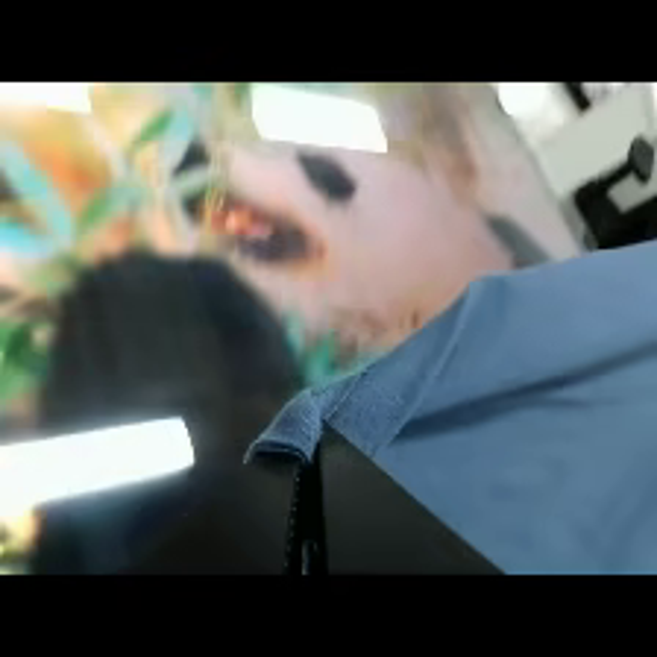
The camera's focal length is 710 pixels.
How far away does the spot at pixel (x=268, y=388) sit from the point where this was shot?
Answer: Around 641 mm.
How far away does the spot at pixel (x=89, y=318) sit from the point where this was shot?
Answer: Around 558 mm.
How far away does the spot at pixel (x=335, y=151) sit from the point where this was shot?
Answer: Around 854 mm.
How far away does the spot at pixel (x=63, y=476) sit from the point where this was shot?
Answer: Around 495 mm.
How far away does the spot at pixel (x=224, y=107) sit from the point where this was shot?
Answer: Around 758 mm.
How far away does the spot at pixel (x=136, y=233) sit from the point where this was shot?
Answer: Around 620 mm.
